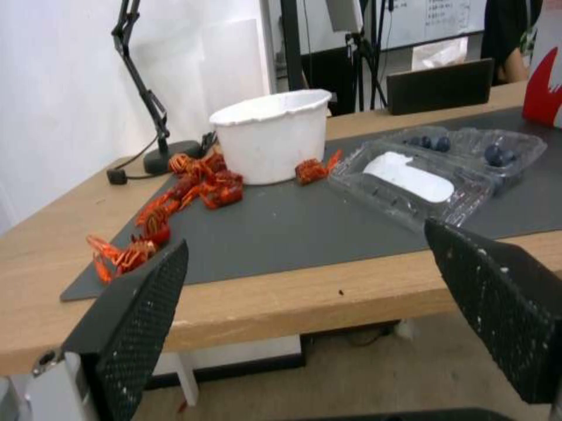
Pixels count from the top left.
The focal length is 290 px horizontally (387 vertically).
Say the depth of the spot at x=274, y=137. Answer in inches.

17.8 inches

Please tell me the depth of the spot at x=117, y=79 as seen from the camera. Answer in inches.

32.4 inches

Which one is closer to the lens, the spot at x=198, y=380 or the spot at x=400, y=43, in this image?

The spot at x=198, y=380

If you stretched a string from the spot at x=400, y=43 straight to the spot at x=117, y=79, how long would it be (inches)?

94.4 inches

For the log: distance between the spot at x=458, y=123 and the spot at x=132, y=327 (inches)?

27.1 inches

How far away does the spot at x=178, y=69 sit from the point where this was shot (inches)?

32.1 inches

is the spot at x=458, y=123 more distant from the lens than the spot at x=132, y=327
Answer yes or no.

Yes

